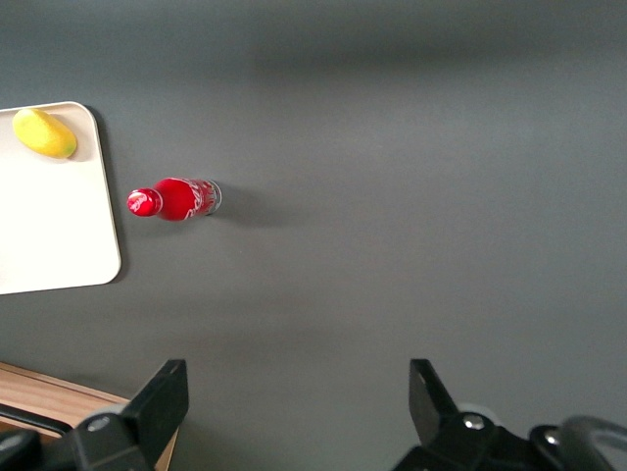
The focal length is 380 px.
Input: Rotate the picture 270 degrees clockwise. Does the lemon end up above or below the bottle at (174,198)?
Output: Below
Input: If the bottle at (174,198) were nudged slightly to the right from the camera's view, would the bottle at (174,198) and the lemon end up closer together or further apart?
Output: Further apart
